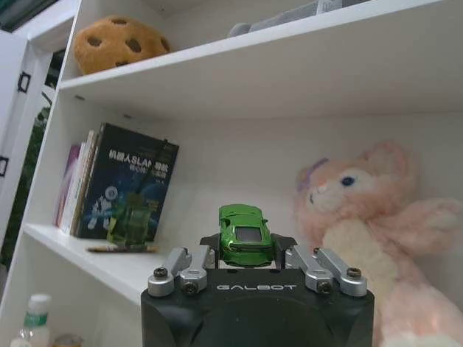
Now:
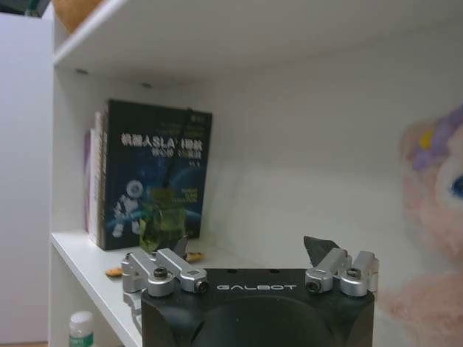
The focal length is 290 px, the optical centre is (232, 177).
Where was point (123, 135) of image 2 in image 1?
[111, 150]
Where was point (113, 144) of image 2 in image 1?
[102, 156]
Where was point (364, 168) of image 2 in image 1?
[276, 192]
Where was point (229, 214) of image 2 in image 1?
[182, 222]
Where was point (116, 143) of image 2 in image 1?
[103, 155]
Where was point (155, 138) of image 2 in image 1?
[134, 157]
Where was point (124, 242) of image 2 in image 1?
[94, 234]
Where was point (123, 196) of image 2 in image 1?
[101, 197]
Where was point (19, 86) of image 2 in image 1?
out of view
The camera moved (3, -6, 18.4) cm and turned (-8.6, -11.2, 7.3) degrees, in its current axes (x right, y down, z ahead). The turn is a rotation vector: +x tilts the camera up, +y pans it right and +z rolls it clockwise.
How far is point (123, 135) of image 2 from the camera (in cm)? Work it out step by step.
Same point in image 1: (111, 150)
Lens distortion: small
Corrected for the turn = (111, 150) rotated by (8.6, 11.2, -7.3) degrees = (166, 120)
Disparity in x = 166 - 123 = 43 px
Pixels from centre = 166 - 232 = -66 px
Depth = (focal length × move right - pixels from centre × move ahead) / disparity = (290 × 3 - (-66) × 18.4) / 43 = (870 - (-1214.4)) / 43 = 2084.4 / 43 = 48.5 cm
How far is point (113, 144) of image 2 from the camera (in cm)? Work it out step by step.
Same point in image 1: (102, 156)
Lens distortion: small
Corrected for the turn = (102, 156) rotated by (8.6, 11.2, -7.3) degrees = (159, 127)
Disparity in x = 159 - 113 = 46 px
Pixels from centre = 159 - 232 = -73 px
Depth = (focal length × move right - pixels from centre × move ahead) / disparity = (290 × 3 - (-73) × 18.4) / 46 = (870 - (-1343.2)) / 46 = 2213.2 / 46 = 48.1 cm
